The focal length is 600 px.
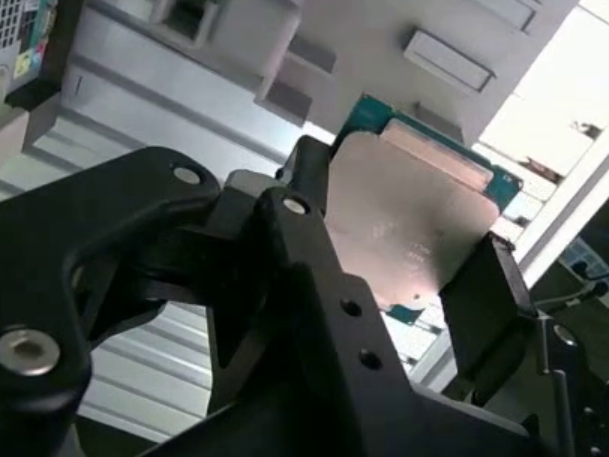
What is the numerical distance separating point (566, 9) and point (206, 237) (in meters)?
0.320

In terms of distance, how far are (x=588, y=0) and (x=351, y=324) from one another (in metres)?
0.342

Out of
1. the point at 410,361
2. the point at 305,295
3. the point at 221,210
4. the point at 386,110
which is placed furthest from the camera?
the point at 410,361

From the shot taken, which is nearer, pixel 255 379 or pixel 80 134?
pixel 255 379

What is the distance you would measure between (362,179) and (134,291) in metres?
0.060

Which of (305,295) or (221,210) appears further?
(221,210)

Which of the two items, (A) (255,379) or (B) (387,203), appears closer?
(A) (255,379)

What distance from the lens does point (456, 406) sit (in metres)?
0.088

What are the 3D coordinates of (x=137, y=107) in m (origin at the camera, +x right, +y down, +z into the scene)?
(-0.112, -0.082, 0.412)

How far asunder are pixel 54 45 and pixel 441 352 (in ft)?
1.194

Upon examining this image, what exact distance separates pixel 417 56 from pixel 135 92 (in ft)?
0.616

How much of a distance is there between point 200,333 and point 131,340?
2.48 inches

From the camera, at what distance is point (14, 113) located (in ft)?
1.164

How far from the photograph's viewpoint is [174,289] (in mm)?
105

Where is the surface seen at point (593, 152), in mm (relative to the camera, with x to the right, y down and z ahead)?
(197, -52, 388)

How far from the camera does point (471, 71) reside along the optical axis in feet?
1.161

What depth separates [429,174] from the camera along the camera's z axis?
136 mm

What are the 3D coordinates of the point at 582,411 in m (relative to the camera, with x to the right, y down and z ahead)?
(0.044, 0.029, 0.089)

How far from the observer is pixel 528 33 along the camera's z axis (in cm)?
34.8

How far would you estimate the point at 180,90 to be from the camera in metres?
0.403

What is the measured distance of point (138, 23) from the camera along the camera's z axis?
0.383 metres

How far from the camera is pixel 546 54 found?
1.183 feet

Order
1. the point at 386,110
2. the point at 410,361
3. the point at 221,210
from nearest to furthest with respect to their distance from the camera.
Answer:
1. the point at 221,210
2. the point at 386,110
3. the point at 410,361
